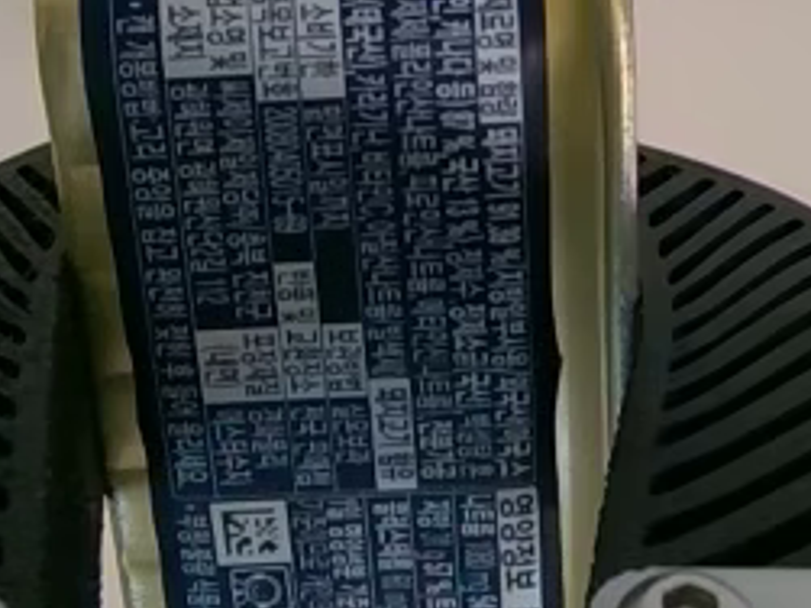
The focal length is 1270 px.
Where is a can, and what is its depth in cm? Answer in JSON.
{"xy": [340, 95], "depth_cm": 10.6}
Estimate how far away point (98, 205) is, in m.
0.109
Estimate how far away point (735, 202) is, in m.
0.118
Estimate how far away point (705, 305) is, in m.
0.104
